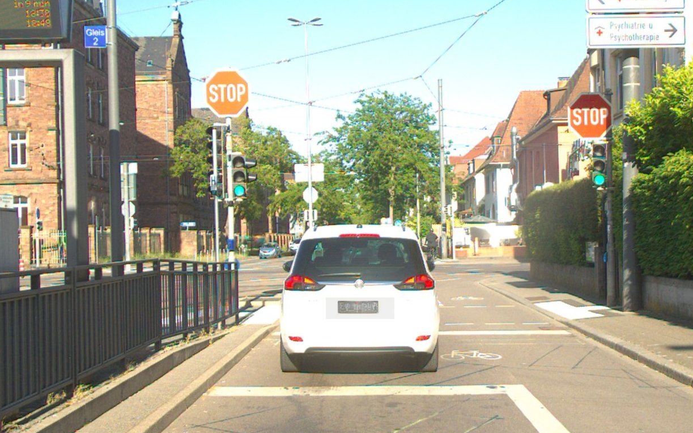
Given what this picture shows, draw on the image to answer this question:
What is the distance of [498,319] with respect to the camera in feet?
54.7

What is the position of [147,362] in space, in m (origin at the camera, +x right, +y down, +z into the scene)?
(-1.99, 1.40, 9.25)

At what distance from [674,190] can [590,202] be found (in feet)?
20.7

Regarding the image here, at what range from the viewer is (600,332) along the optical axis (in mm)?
13545

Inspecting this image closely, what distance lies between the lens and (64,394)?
718 centimetres

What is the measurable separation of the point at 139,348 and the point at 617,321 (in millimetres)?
8629

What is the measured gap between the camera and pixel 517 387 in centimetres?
930

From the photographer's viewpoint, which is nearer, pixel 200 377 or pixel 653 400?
pixel 653 400

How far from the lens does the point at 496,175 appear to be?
7940 centimetres

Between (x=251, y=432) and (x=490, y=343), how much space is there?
643cm

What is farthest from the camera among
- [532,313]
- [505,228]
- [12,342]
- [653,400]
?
[505,228]

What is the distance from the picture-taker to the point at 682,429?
7294 millimetres

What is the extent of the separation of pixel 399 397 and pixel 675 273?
25.0 feet

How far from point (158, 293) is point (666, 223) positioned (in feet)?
28.5

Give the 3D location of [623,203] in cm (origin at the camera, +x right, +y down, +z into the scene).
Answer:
(527, -24, 1718)

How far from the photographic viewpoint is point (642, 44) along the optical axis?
1616 cm

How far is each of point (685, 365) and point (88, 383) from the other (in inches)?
250

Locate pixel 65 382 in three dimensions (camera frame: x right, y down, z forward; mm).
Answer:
(-2094, 1186, 6932)

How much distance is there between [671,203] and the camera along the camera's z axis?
46.6 feet

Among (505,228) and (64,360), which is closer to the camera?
(64,360)

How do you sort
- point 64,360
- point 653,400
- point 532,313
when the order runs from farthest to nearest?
1. point 532,313
2. point 653,400
3. point 64,360

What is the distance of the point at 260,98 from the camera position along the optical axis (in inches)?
714

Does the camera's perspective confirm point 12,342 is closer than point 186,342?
Yes
